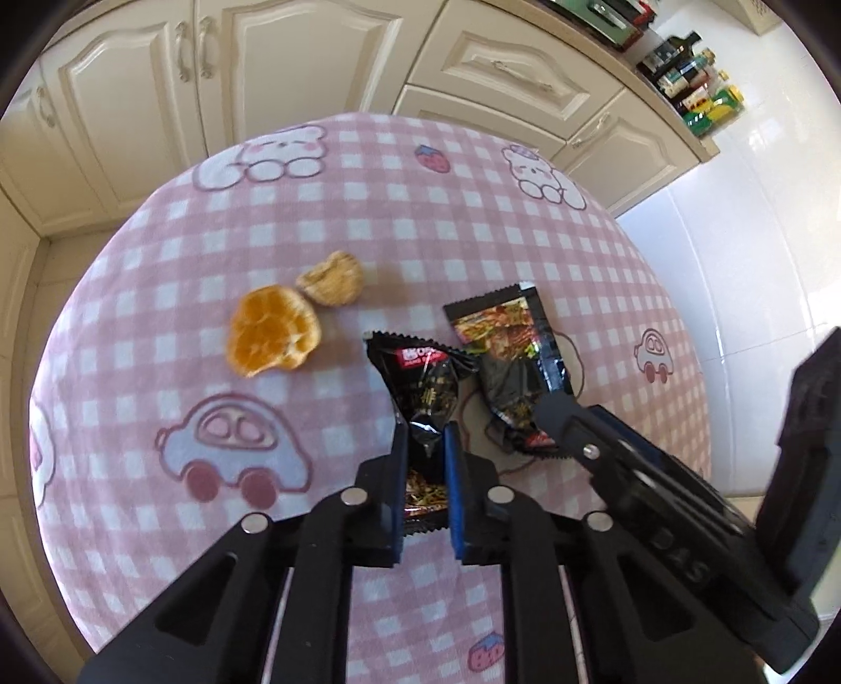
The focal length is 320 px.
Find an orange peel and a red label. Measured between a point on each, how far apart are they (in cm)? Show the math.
Orange peel: at (276, 329), depth ≈ 12.2 cm
Red label: at (424, 354), depth ≈ 12.2 cm
Difference across the image ≈ 6.2 cm
Depth difference = 12.2 − 12.2 = 0.0 cm
Distance = √(difference across the image² + depth difference²) = √(6.2² + 0.0²) = 6.2 cm
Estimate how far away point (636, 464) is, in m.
0.09
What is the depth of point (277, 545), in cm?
6.3
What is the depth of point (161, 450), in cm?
9.8
